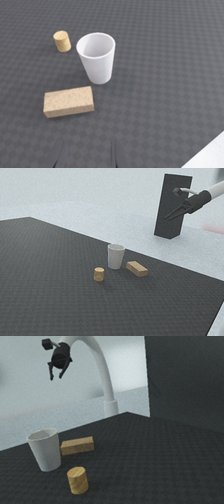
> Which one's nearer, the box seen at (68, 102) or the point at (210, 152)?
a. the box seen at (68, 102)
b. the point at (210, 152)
a
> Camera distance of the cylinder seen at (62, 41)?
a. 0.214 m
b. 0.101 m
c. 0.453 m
c
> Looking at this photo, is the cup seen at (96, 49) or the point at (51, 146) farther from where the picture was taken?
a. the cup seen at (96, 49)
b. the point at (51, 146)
a
